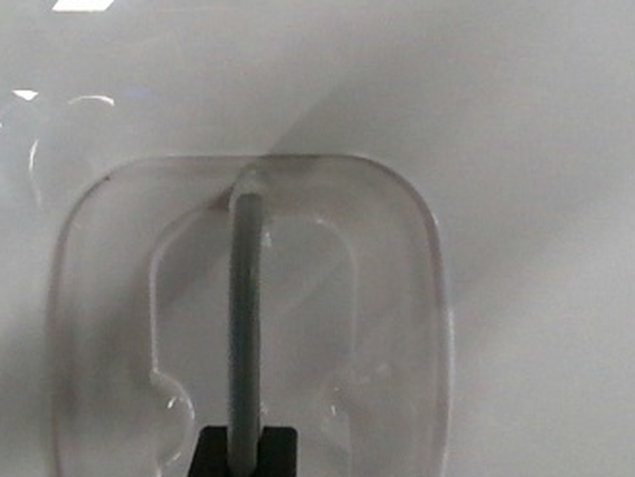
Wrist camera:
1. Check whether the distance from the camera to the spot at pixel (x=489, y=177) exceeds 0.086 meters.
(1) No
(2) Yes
(2) Yes
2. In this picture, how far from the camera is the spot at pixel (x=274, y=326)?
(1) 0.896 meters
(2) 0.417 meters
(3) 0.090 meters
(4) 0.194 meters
(4) 0.194 meters
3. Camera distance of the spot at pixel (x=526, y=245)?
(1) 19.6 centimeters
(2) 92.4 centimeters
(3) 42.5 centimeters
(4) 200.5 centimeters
(1) 19.6 centimeters
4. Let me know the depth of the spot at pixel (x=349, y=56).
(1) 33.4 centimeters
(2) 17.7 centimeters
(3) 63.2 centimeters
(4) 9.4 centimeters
(2) 17.7 centimeters
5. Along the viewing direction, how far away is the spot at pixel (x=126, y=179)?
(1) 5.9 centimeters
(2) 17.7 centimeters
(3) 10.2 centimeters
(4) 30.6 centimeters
(2) 17.7 centimeters
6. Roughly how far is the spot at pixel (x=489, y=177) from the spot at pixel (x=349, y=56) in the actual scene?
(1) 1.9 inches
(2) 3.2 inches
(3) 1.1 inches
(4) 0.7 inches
(1) 1.9 inches
